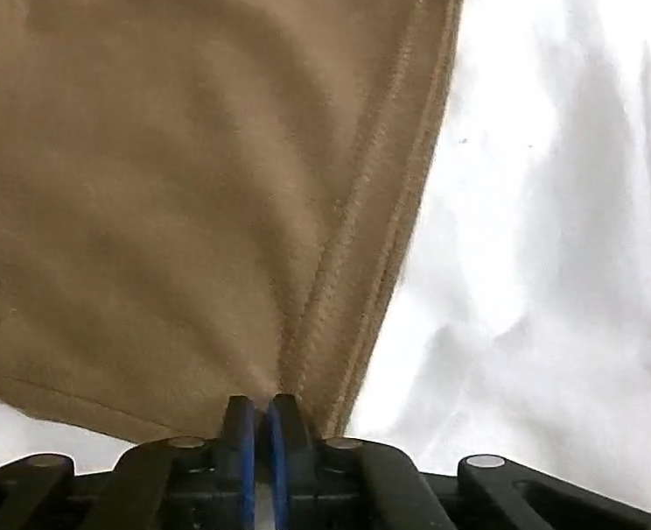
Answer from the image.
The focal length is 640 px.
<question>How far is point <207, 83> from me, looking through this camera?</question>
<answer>Approximately 0.214 metres.</answer>
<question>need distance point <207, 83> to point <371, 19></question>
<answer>Approximately 0.061 metres.</answer>
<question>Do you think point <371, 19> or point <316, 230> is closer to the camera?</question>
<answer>Point <316, 230>.</answer>
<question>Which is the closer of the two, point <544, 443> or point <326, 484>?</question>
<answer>Point <326, 484>.</answer>
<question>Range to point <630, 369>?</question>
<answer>Approximately 0.148 metres.</answer>
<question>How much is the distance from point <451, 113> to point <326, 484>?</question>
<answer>Approximately 0.133 metres.</answer>
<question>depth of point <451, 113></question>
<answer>Approximately 0.194 metres.</answer>
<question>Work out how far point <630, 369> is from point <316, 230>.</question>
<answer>Approximately 0.093 metres.</answer>
